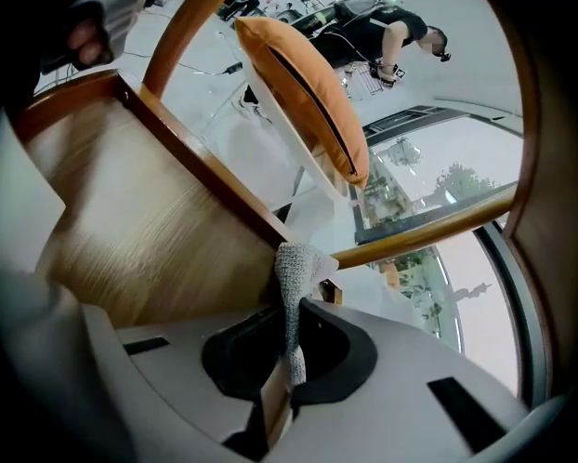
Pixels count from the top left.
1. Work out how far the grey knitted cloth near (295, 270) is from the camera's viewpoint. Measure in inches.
Roughly 3.9 inches.
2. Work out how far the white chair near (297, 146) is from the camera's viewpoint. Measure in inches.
Roughly 9.8 inches.
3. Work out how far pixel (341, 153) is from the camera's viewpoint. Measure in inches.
Roughly 13.3 inches.
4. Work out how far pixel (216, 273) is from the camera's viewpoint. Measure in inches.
Roughly 3.1 inches.
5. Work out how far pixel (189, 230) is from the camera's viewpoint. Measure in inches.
Roughly 2.9 inches.
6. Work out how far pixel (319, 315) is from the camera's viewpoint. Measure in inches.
Roughly 3.1 inches.
